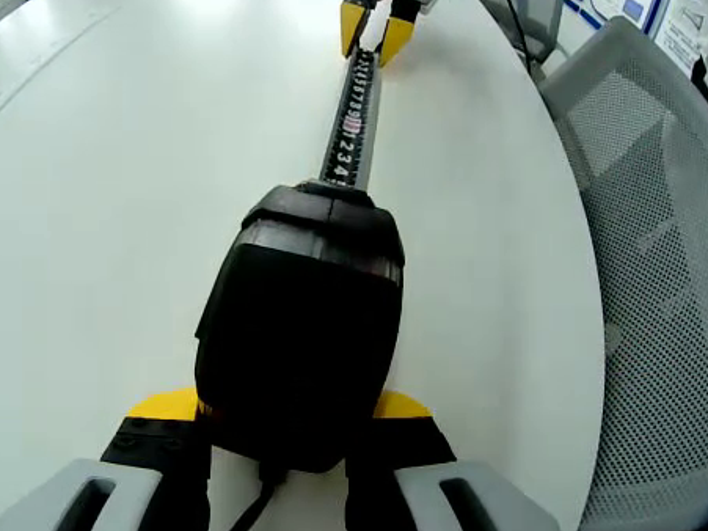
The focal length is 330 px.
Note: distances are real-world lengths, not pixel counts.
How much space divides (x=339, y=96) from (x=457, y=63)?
16.2cm

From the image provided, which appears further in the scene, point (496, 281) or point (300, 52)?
point (300, 52)

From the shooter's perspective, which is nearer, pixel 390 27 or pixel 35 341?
pixel 35 341

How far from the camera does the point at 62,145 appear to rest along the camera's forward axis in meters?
0.17

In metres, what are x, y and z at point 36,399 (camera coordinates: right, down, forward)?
(-0.154, 0.076, 0.100)

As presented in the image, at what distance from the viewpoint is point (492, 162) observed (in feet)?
0.74

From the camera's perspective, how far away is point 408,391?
0.14 m

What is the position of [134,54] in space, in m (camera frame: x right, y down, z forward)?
(-0.212, -0.212, 0.228)

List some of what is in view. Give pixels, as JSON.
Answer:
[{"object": "grey mesh chair", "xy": [675, 247]}]

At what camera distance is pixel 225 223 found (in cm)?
16.8

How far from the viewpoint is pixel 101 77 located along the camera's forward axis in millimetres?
207

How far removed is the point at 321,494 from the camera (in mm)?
117

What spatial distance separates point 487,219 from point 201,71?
0.25m

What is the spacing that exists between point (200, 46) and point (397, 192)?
242 mm

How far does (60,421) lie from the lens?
10.0cm

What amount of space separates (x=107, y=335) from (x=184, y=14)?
0.38 m

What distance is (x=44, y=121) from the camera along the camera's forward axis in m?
0.17

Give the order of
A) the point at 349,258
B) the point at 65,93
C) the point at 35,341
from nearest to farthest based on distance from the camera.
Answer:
1. the point at 349,258
2. the point at 35,341
3. the point at 65,93
